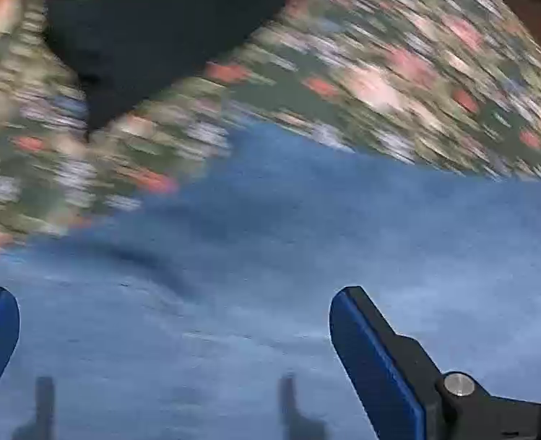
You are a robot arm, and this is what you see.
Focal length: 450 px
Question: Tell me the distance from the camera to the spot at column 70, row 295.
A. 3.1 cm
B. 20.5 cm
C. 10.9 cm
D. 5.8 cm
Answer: B

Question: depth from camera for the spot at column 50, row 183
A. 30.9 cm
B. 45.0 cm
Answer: A

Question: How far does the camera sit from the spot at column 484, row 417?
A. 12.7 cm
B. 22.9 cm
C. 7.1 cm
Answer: C

